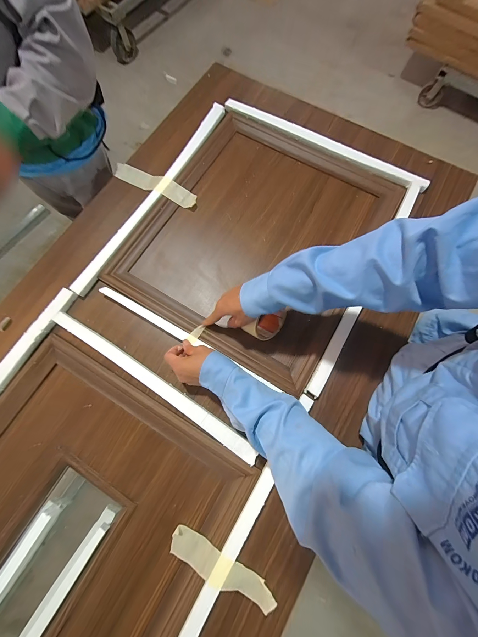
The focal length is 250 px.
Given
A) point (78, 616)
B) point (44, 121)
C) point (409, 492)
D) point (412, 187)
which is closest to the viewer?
point (409, 492)

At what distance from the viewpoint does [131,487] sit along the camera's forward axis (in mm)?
464

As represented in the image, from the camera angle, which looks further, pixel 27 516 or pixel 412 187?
pixel 412 187

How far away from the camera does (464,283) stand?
0.27 metres

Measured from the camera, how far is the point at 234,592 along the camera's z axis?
0.42 m

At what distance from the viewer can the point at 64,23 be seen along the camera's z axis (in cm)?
45.0

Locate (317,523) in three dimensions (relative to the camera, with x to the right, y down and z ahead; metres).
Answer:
(0.093, 0.245, 0.294)

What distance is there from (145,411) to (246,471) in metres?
0.23

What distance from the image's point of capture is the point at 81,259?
2.037ft

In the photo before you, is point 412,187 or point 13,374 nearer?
point 13,374

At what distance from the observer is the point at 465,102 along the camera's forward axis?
165.7cm

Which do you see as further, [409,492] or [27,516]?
[27,516]

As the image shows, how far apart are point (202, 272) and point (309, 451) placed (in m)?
0.42

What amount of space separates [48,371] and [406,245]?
0.67 metres

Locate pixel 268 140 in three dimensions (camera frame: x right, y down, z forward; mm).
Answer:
(81, -486, 671)

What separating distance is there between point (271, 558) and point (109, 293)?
0.61 metres

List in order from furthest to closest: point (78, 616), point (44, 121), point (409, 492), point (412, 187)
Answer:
point (412, 187) → point (44, 121) → point (78, 616) → point (409, 492)

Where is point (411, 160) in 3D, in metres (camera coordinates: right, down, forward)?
(0.471, -0.431, 0.673)

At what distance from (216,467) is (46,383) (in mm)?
385

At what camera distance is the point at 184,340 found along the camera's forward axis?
51.8cm

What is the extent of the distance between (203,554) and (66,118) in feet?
3.00

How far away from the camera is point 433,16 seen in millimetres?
1454

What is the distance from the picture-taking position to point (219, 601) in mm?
412
